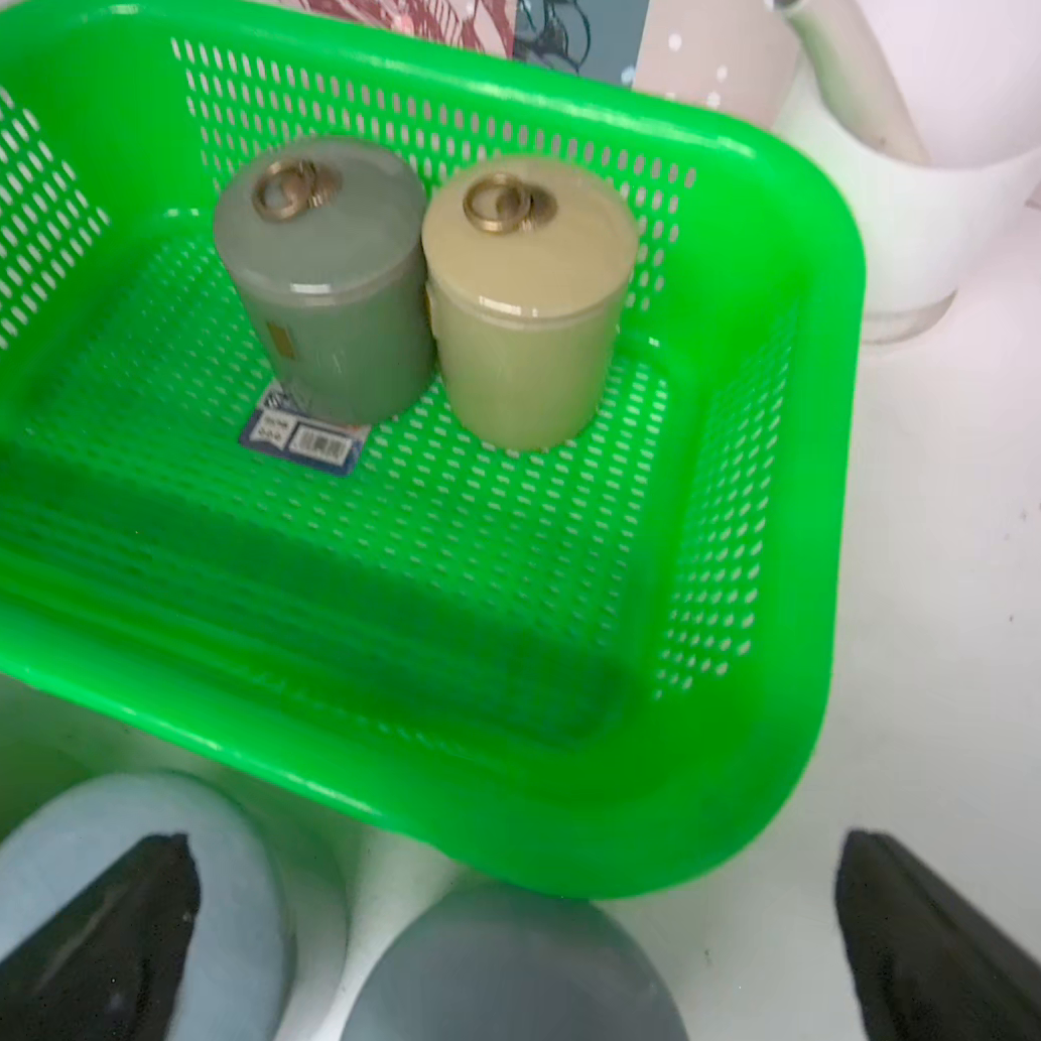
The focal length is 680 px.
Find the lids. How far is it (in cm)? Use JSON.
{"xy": [575, 234], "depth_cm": 24.5}
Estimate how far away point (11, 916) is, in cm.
15.0
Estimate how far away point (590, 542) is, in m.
0.30
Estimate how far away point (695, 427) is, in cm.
31.4
